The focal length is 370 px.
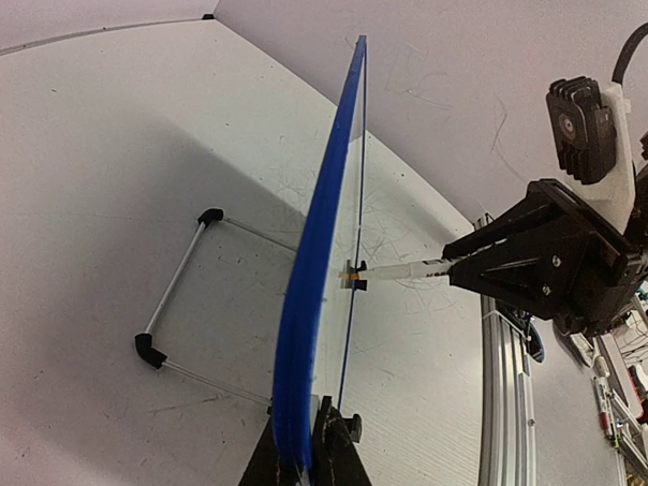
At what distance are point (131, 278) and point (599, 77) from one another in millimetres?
811

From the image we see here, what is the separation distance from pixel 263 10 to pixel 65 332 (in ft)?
2.33

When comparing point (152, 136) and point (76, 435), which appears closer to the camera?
point (76, 435)

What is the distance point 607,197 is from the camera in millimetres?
167

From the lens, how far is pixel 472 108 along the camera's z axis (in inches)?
25.20

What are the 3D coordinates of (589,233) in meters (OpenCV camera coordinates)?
(0.148, -0.005, 0.167)

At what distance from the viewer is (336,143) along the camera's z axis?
0.299ft

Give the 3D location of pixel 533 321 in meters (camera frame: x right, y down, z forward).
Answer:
(0.401, 0.149, 0.609)

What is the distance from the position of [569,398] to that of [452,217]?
16.71 inches

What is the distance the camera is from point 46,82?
288 millimetres

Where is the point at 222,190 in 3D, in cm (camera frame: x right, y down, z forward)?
(-10.1, -5.2, 35.3)

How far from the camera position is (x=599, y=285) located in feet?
0.55

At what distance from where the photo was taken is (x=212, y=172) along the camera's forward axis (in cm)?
36.0

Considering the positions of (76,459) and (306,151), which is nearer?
(76,459)

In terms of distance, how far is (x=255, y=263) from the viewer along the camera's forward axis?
1.051ft

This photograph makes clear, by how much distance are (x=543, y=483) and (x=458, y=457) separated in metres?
0.19

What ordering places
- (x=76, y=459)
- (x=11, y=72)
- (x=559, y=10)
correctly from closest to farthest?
1. (x=76, y=459)
2. (x=11, y=72)
3. (x=559, y=10)

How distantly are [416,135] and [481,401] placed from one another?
513 mm

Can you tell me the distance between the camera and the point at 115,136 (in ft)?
1.01

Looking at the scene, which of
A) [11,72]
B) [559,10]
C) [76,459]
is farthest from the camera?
[559,10]

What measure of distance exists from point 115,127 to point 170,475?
1.039ft

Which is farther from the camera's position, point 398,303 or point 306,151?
point 306,151

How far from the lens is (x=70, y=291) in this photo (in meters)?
0.20
